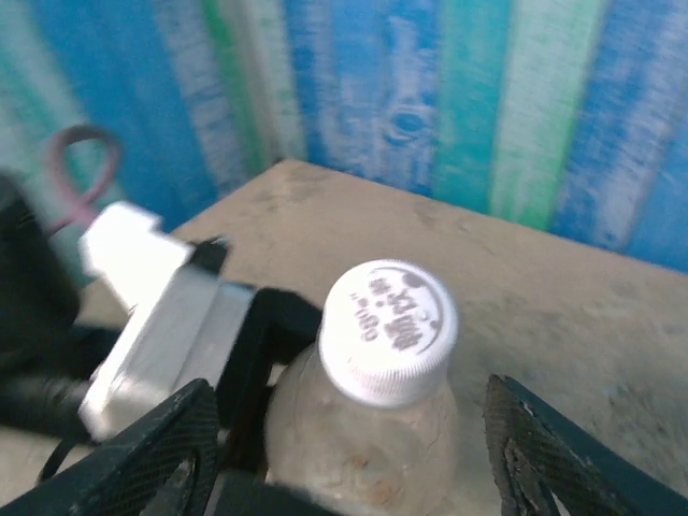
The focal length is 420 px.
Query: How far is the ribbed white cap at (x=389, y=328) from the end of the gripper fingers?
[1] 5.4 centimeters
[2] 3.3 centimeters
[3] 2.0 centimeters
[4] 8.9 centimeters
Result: 3
